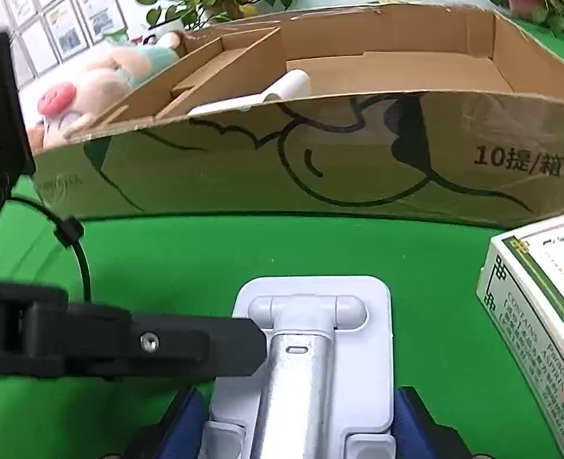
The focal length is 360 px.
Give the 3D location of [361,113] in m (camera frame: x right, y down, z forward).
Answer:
(0.034, -0.052, 0.149)

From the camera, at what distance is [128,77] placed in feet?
0.914

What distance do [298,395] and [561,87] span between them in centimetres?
25.2

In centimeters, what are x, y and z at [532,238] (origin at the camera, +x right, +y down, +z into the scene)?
(9.3, -0.1, 11.2)

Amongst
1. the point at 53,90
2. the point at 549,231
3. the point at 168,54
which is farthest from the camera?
the point at 168,54

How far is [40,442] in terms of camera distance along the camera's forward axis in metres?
0.124

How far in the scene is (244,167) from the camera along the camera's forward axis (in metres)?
0.188

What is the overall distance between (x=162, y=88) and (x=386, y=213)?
0.234 m

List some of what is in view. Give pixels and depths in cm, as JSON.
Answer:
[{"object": "grey folding stand", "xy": [311, 406], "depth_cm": 9.6}]

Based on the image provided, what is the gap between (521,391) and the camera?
10.3cm

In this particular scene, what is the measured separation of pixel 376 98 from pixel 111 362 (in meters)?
0.136

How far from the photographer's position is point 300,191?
19.0 cm

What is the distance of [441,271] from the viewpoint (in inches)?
6.02

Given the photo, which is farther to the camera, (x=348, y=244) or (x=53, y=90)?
(x=53, y=90)

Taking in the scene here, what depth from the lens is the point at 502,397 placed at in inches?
4.05

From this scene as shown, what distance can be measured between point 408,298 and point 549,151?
97 millimetres

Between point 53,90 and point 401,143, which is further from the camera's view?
point 53,90

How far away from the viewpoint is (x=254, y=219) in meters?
0.209
